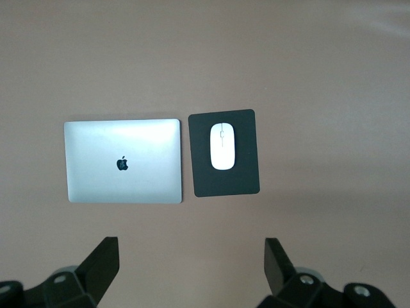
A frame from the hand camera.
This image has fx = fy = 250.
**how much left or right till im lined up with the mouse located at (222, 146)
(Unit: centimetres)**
Right by 4.7 centimetres.

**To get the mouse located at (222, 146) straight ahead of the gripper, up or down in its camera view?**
Up.

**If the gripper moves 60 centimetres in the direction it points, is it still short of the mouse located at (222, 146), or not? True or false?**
False.

